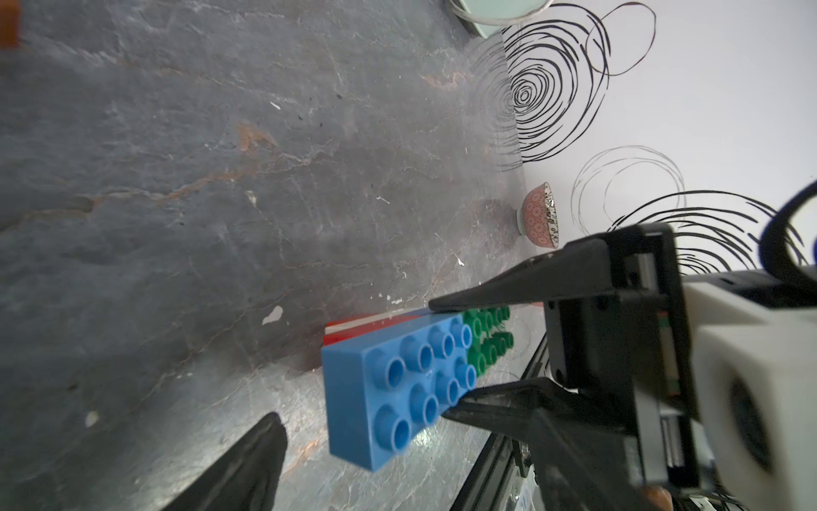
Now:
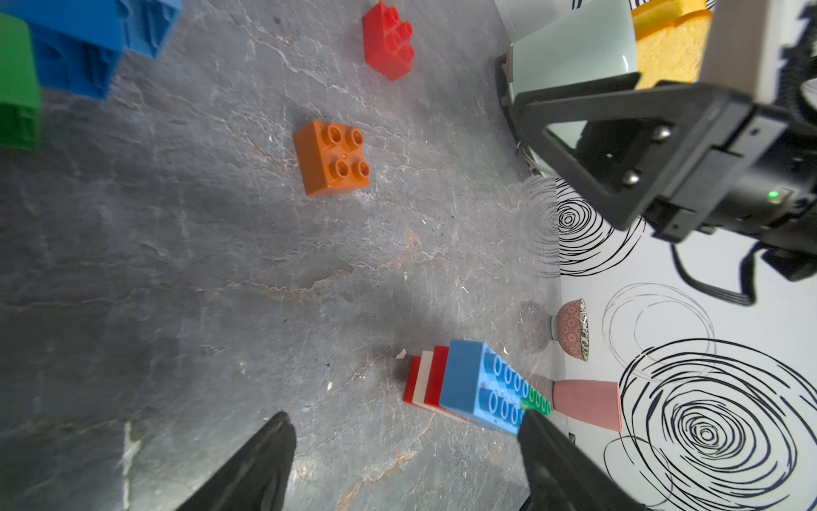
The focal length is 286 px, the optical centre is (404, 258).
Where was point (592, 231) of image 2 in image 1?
[552, 103]
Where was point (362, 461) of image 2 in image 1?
hidden
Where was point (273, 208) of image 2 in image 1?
out of view
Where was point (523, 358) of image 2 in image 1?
[486, 264]
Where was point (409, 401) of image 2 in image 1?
[305, 372]
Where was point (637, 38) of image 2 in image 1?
out of view
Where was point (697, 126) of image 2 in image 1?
out of view
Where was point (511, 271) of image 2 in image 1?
[455, 165]
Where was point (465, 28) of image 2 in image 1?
out of view
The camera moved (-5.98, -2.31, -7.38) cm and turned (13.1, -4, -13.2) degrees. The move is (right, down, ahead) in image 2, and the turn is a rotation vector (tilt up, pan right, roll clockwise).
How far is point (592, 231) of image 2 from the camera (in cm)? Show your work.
Match in image 1: (552, 103)
Lens distortion: small, but non-square pixels can throw off triangulation
Depth by eye ~ 75.1 cm
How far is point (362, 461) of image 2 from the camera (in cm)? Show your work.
Match in image 1: hidden, so can't triangulate
Depth by eye ~ 17.2 cm
